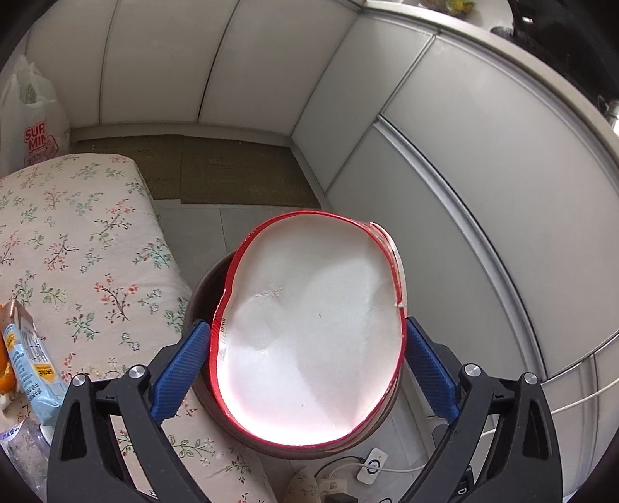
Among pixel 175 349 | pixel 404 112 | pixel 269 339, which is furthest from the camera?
pixel 404 112

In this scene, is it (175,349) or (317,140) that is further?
(317,140)

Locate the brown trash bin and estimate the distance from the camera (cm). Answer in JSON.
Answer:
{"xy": [205, 286], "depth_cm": 22.4}

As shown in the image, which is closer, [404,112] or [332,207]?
[404,112]

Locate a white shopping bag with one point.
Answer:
(31, 116)

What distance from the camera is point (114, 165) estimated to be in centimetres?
28.1

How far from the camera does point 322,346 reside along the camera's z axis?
0.10m

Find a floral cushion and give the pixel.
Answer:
(77, 252)

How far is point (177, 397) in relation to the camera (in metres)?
0.07

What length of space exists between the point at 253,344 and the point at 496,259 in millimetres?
442

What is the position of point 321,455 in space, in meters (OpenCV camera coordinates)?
(0.016, 0.190, 0.168)

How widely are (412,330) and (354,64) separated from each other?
83.1 cm

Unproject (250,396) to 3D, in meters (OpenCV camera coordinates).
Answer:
(-0.024, 0.061, 0.090)

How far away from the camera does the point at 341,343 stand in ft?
0.32

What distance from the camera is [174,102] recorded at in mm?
626

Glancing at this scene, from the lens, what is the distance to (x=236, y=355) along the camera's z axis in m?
0.10

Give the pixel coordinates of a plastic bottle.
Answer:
[23, 441]

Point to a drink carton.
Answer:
[27,356]

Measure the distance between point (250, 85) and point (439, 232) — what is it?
2.558 feet

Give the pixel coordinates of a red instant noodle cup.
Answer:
(310,329)

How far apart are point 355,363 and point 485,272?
16.28 inches

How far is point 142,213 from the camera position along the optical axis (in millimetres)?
270

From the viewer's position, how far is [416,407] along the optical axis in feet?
1.60
